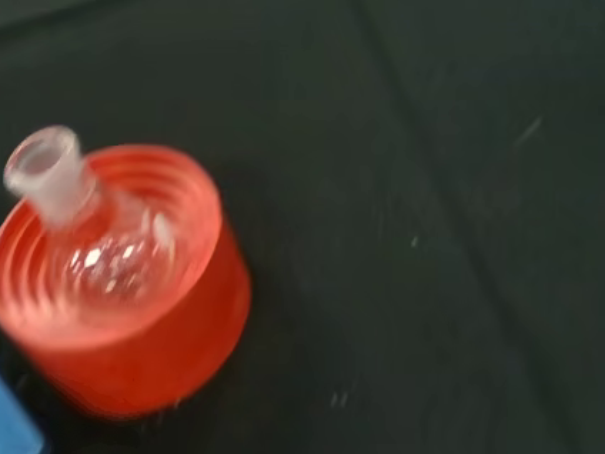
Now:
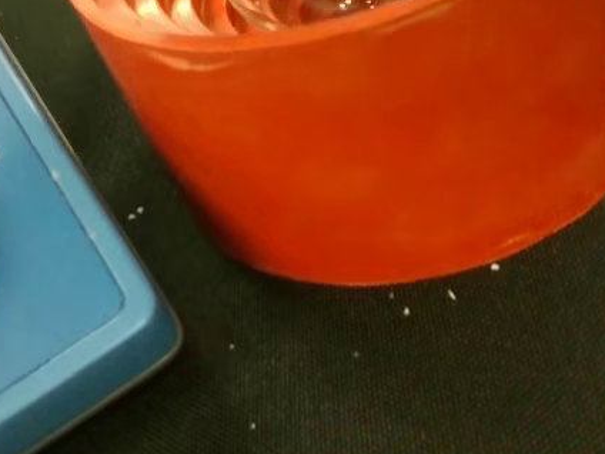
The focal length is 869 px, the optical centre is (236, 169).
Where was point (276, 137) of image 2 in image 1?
[87, 370]
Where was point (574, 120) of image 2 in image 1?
[202, 348]
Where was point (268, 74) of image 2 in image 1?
[82, 353]
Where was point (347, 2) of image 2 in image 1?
[115, 292]
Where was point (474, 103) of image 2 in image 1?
[160, 353]
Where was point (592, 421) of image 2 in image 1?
out of view
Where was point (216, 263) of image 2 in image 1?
[65, 406]
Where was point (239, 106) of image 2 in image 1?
[71, 361]
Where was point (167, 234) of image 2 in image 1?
[40, 392]
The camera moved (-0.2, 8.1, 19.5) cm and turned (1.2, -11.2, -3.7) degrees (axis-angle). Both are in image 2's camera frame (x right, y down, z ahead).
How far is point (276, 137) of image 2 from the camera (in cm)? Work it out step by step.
In image 1: (87, 370)
Lens distortion: small
With the camera's turn undone = (87, 370) rotated by (-1.2, 11.2, 3.7) degrees = (245, 382)
Disparity in y = 382 - 137 = 245 px
Pixels from centre = 382 - 169 = 213 px
Depth = (focal length * move down - pixels from centre * move ahead) / disparity = (869 * 8.1 - 213 * 19.5) / 245 = (7038.9 - 4153.5) / 245 = 2885.4 / 245 = 11.8 cm
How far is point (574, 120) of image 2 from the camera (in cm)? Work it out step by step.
In image 1: (202, 348)
Lens distortion: small
With the camera's turn undone = (202, 348) rotated by (-1.2, 11.2, 3.7) degrees = (361, 372)
Disparity in y = 372 - 120 = 252 px
Pixels from centre = 372 - 169 = 203 px
Depth = (focal length * move down - pixels from centre * move ahead) / disparity = (869 * 8.1 - 203 * 19.5) / 252 = (7038.9 - 3958.5) / 252 = 3080.4 / 252 = 12.2 cm
